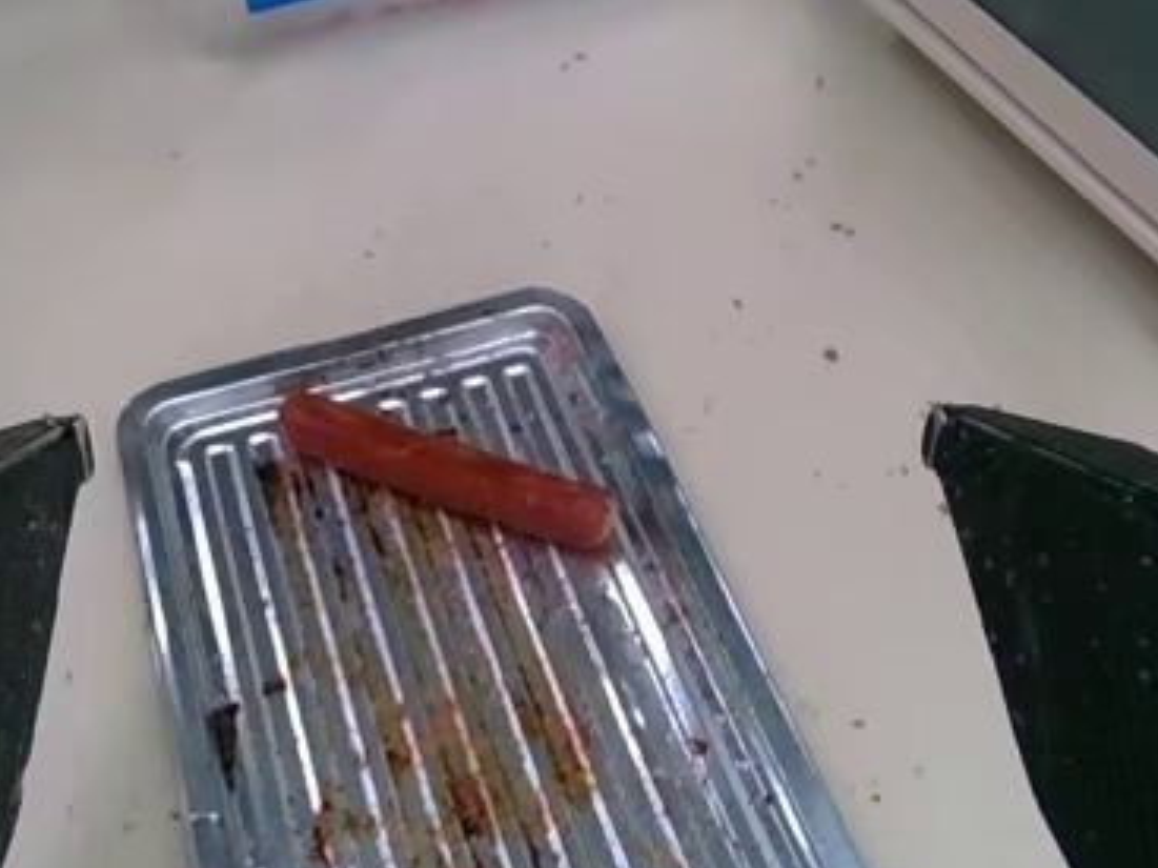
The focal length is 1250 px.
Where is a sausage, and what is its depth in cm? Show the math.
Pixel: (430, 468)
Edges: (281, 417), (613, 528)
Span in the image = sqrt((613 - 281)^2 + (528 - 417)^2) = 350 px
True span: about 8.9 cm
Distance = focal length * true span / span in the image = 1250 * 8.9 / 350 = 31.8 cm
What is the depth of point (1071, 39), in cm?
35.4
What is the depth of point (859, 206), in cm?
39.4
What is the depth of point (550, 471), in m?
0.316
